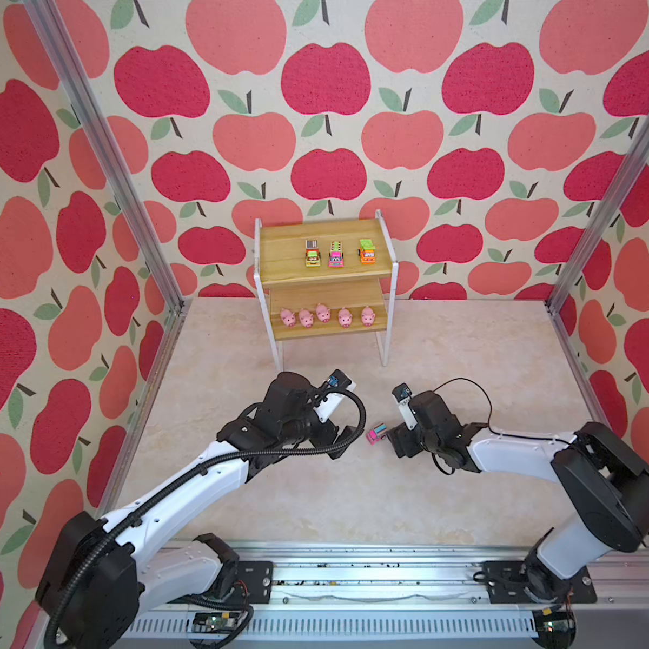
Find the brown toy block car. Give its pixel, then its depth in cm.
(313, 255), 82.5 cm
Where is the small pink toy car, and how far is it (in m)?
(336, 260), 0.821 m
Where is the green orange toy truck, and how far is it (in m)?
(366, 252), 0.831 m
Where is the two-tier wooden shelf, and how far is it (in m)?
(315, 282), 0.816 m
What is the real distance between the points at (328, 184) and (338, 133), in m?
0.12
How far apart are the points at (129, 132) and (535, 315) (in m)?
1.18
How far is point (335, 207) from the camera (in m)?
1.04
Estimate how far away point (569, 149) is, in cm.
92.2
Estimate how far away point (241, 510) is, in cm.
84.6
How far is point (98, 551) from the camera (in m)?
0.41
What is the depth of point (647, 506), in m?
0.46
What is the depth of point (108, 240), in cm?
93.3
